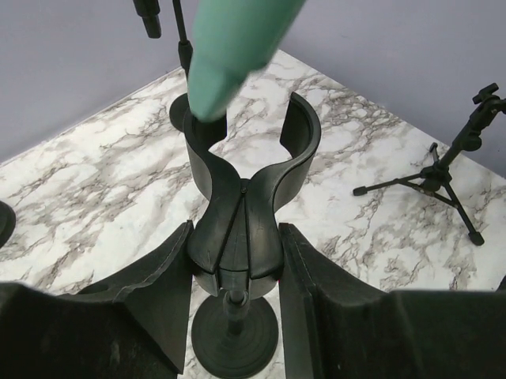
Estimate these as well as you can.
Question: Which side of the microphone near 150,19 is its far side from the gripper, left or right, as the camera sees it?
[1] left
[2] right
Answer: [1]

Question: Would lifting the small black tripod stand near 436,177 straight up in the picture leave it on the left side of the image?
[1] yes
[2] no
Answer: [2]

